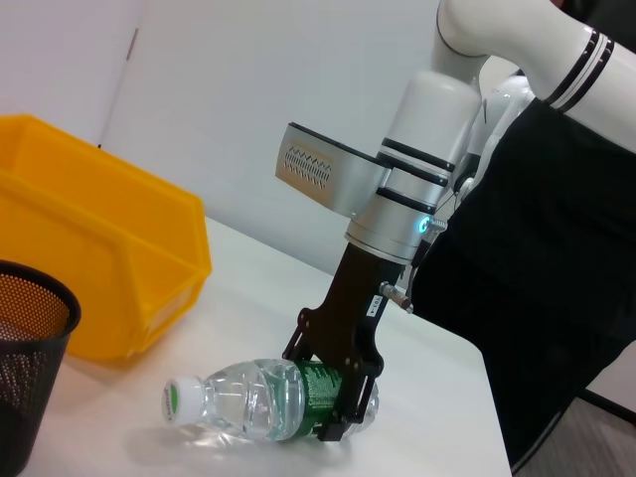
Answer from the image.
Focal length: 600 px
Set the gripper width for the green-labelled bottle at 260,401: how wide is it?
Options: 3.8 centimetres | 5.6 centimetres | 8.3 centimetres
5.6 centimetres
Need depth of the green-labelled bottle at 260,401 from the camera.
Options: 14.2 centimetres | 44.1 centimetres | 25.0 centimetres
44.1 centimetres
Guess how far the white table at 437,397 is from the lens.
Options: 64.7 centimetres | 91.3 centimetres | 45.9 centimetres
64.7 centimetres
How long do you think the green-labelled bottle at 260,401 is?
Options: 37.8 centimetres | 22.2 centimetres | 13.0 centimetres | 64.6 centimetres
13.0 centimetres
